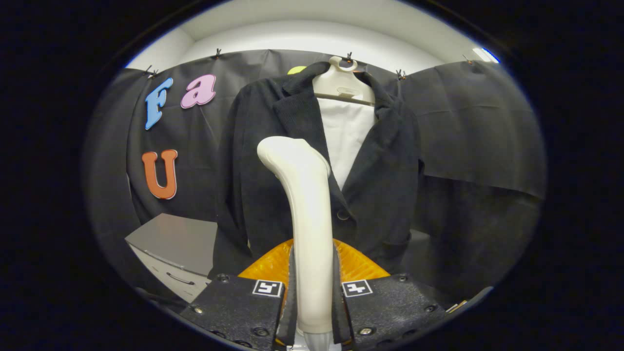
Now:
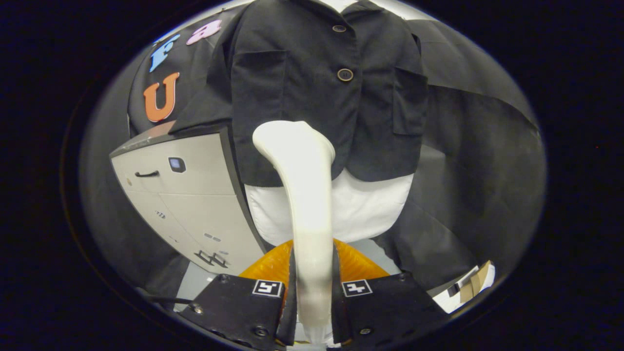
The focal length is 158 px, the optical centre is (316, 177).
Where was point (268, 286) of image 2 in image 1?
on the gripper
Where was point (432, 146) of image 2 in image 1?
[418, 229]
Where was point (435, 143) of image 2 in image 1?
[421, 226]
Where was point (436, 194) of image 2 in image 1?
[421, 267]
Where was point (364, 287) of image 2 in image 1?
on the gripper
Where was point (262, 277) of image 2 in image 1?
on the gripper
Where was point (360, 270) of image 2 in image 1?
on the gripper
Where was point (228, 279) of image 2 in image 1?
on the gripper
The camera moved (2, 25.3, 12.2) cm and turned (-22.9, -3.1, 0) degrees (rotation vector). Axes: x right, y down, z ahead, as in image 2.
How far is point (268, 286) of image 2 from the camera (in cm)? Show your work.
In image 1: it moves with the camera, so can't triangulate
Depth ≈ 5.9 cm
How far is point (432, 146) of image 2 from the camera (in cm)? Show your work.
In image 1: (418, 229)
Lens distortion: too large to triangulate
Depth ≈ 71.7 cm
